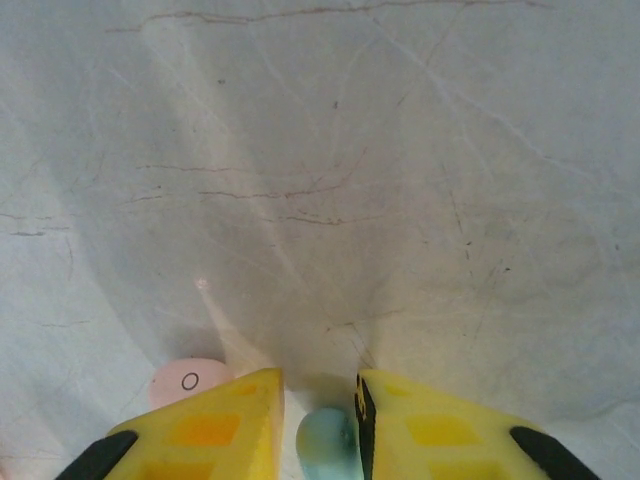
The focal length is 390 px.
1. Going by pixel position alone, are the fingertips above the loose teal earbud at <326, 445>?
Yes.
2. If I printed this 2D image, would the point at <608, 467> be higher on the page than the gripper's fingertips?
No.
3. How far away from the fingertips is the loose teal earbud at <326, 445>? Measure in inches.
About 0.5 inches.
